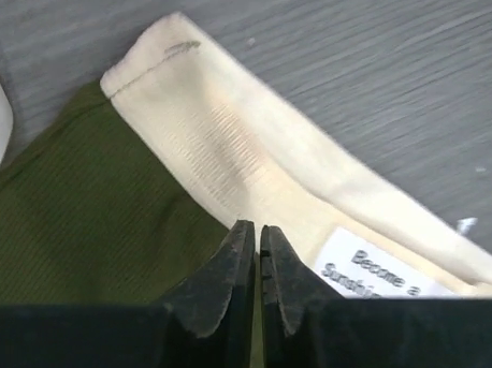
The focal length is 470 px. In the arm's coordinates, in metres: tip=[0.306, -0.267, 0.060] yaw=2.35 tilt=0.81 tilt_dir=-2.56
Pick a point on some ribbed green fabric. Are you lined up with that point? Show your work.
Ribbed green fabric: at (87, 232)
Spot straight below the gripper: (235, 211)
Gap right in the picture: about -0.058 m
Gap up in the picture: about -0.006 m
Picture right, in the arm's axes = (cos(yaw), sin(yaw)) = (cos(2.35), sin(2.35)) = (-0.703, 0.711)
Picture up, in the arm's axes = (-sin(yaw), cos(yaw)) = (-0.711, -0.703)
Move = gap right * picture right + gap up * picture up = -0.058 * (-0.703, 0.711) + (-0.006) * (-0.711, -0.703) = (0.045, -0.037) m
Target = tip + move = (0.306, -0.267) + (0.045, -0.037) = (0.351, -0.304) m
Length of the move = sqrt(0.045^2 + (-0.037)^2) = 0.058 m
Lined up (within 0.02 m)? 0.058 >= 0.02, so no
